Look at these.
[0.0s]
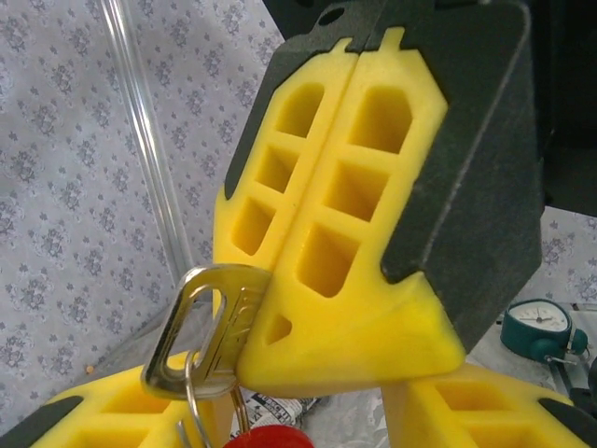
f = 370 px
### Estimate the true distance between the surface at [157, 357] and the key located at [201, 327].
713 millimeters

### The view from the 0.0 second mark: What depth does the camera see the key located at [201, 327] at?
725 millimeters

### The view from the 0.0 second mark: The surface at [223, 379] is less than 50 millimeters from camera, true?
no

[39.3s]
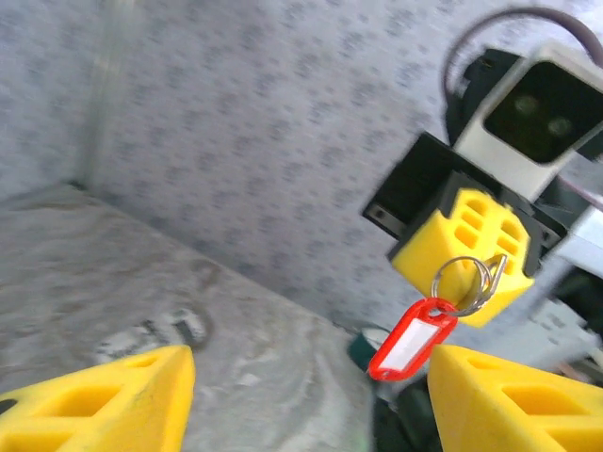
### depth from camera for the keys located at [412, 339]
145 millimeters

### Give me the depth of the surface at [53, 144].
717 millimeters

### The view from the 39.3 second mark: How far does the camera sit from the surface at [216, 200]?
807 millimeters

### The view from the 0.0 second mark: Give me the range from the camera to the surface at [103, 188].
702 millimeters

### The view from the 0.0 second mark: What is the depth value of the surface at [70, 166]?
642 millimeters

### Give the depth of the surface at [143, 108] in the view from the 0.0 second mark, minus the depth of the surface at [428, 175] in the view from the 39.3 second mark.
557 millimeters

